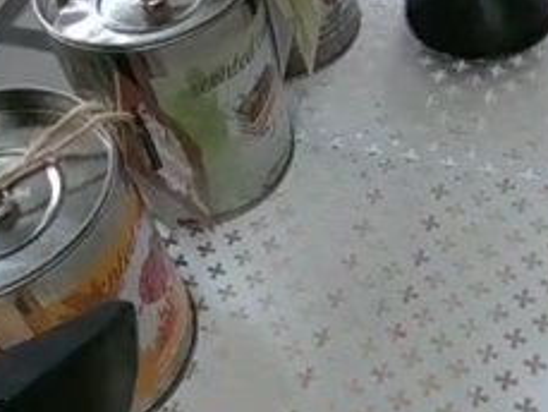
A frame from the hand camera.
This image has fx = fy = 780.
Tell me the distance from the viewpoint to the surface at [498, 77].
33.4 centimetres

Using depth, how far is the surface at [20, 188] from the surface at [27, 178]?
0.3 centimetres

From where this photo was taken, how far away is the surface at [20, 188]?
22.3 centimetres

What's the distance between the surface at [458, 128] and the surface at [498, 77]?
3.4 centimetres

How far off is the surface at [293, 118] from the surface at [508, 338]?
13.8 centimetres

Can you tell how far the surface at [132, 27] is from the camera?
25.2 centimetres

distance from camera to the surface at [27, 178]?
22.4 centimetres

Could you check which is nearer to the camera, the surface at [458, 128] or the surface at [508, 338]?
the surface at [508, 338]

